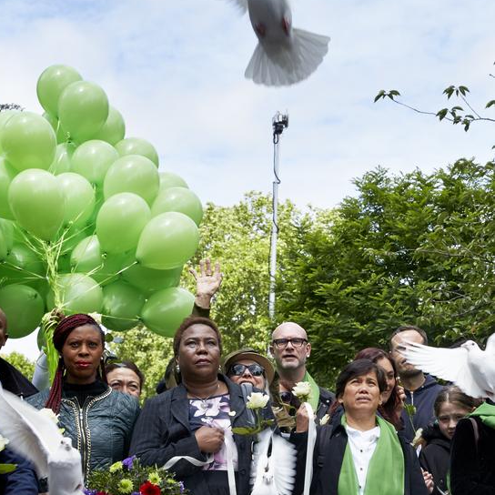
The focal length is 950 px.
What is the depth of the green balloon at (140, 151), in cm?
715.2
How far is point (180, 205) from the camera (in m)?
6.623
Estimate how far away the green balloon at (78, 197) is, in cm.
623.4
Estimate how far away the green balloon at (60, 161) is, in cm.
669.9
